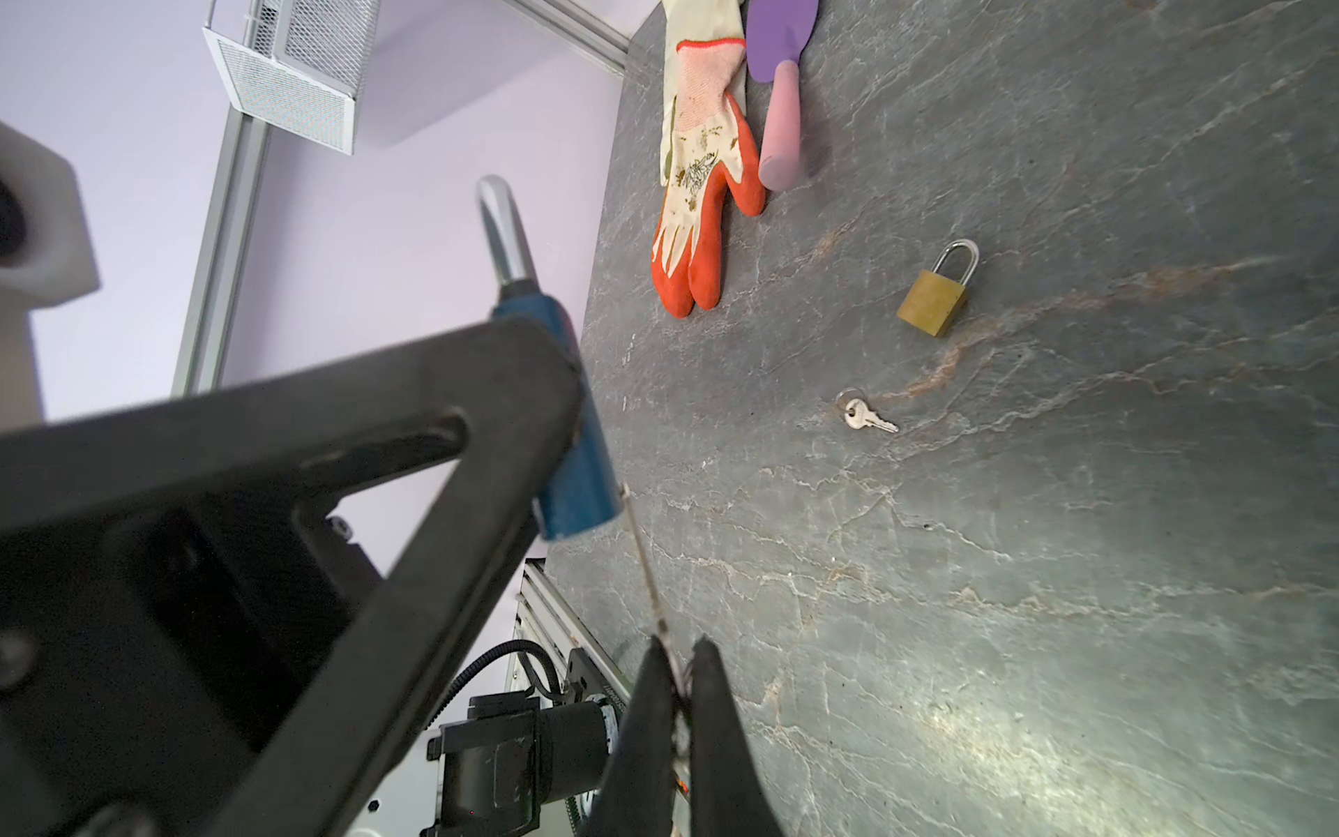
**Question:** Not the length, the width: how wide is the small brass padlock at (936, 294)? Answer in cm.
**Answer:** about 2.3 cm

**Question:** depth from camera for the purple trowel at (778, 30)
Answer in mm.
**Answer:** about 361 mm

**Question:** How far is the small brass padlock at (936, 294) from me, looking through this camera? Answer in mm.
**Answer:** about 223 mm

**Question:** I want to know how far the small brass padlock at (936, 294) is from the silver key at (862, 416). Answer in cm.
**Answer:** about 6.9 cm

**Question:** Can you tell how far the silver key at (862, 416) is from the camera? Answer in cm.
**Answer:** about 25.7 cm

